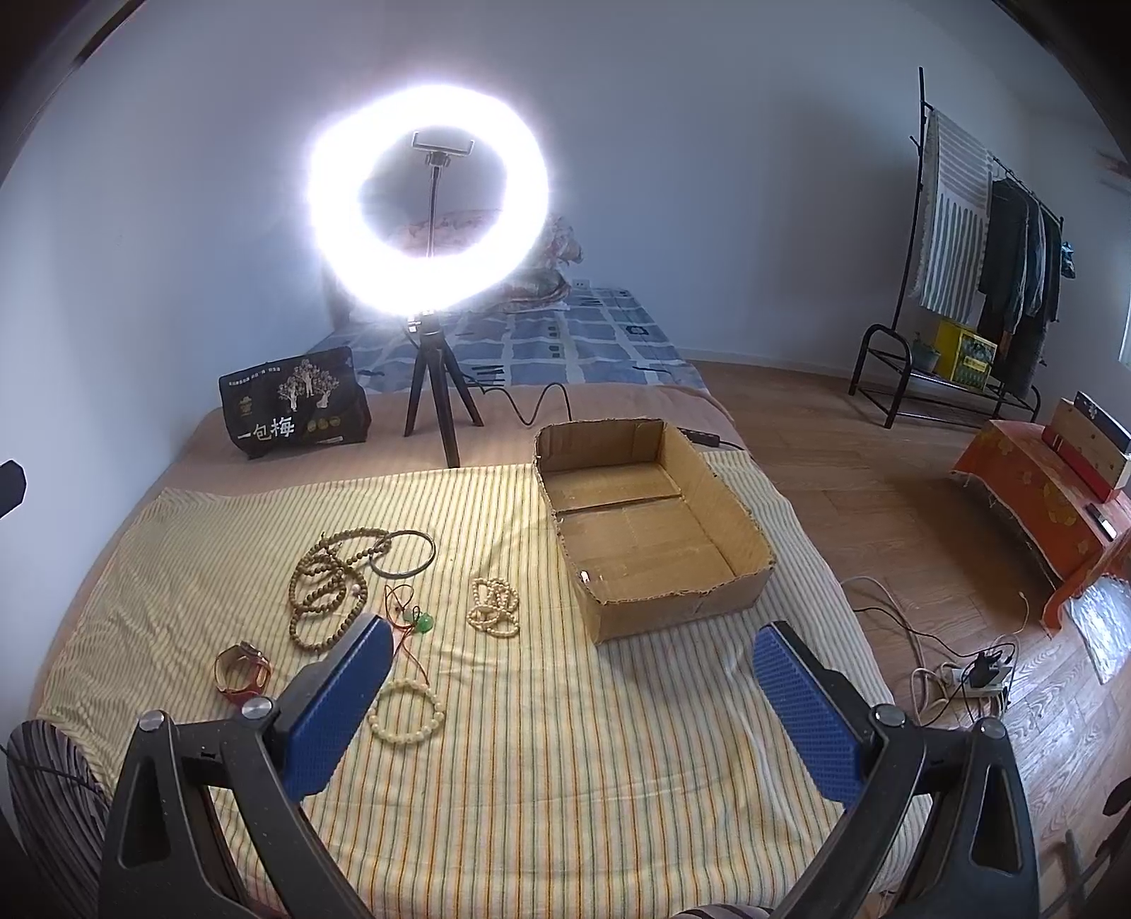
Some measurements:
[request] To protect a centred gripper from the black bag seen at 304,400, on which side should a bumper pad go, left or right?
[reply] Left.
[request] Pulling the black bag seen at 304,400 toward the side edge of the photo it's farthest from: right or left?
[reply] Right.
